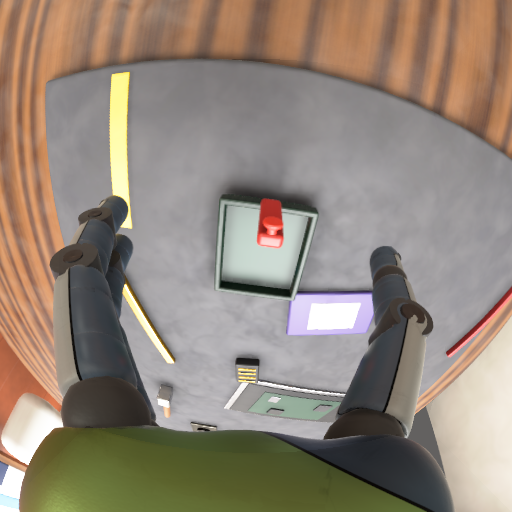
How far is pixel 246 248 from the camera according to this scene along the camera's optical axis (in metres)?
0.245

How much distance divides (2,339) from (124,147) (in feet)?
5.464

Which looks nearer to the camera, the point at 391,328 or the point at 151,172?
the point at 391,328

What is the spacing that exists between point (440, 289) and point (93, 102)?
1.500 feet

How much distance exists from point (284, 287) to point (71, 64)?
345mm

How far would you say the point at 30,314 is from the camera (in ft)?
1.260

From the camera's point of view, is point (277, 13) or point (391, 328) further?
point (277, 13)

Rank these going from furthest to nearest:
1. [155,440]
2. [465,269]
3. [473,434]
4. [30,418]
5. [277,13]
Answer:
1. [473,434]
2. [30,418]
3. [465,269]
4. [277,13]
5. [155,440]

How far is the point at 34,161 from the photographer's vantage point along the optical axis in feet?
0.704

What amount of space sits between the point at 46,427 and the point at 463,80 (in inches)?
63.09

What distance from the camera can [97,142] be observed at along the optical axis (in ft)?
0.644

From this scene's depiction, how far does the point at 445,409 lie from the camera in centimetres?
184.3

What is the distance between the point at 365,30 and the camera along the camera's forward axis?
14.2cm

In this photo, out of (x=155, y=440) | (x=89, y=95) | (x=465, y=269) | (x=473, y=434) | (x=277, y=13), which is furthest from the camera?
(x=473, y=434)

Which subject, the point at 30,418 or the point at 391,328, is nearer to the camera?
the point at 391,328

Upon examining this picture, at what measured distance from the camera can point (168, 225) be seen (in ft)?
0.798

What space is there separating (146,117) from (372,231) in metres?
0.242

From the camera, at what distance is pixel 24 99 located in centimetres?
16.9

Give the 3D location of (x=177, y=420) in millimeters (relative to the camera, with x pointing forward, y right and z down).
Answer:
(544, -208, 436)

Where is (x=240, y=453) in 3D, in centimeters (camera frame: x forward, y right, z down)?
(2.8, -0.2, 2.9)

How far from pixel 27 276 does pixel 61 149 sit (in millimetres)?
284

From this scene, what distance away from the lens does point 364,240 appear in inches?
9.47

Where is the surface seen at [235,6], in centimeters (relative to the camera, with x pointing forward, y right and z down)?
(13.9, -1.8, -21.5)
